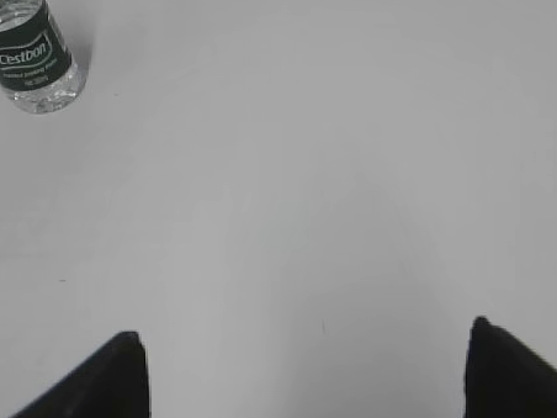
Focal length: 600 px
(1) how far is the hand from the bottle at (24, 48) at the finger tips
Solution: 16.5 in
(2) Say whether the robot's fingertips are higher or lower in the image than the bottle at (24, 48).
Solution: lower
